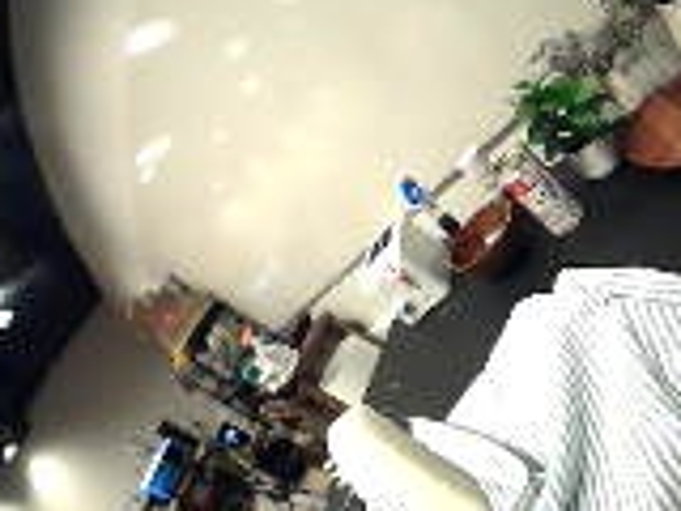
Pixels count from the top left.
The depth of the cloth near (x=615, y=415) is 21.3 cm.
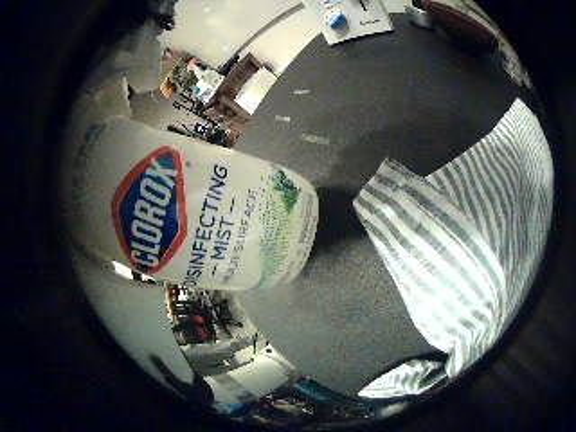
The depth of the white spray bottle near (x=198, y=207) is 5.4 cm.
